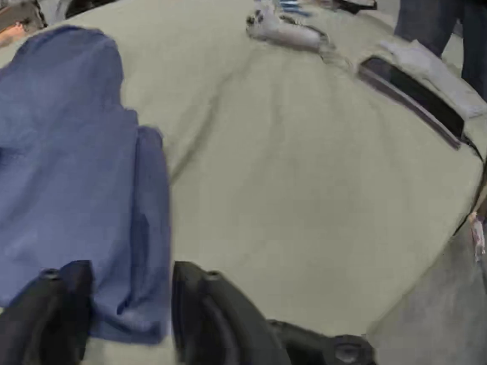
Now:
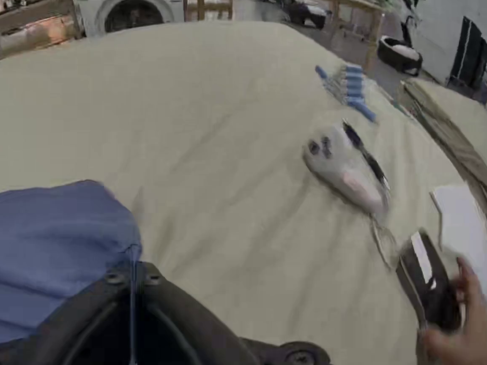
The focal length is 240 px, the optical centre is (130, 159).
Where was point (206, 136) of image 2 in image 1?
[159, 42]
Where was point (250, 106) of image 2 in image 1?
[196, 23]
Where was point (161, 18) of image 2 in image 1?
[115, 0]
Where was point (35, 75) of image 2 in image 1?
[6, 57]
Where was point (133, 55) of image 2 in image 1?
[91, 23]
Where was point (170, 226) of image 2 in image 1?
[136, 89]
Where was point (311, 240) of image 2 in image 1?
[271, 73]
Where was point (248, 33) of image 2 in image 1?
out of view
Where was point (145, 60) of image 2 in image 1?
[102, 22]
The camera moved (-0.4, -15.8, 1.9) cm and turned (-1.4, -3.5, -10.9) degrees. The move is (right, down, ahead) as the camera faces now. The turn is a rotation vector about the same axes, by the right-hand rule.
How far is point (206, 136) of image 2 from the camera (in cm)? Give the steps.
In image 1: (159, 42)
Lens distortion: too large to triangulate
Depth by eye ≈ 34.7 cm
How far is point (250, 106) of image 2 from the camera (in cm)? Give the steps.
In image 1: (196, 23)
Lens distortion: too large to triangulate
Depth by eye ≈ 38.9 cm
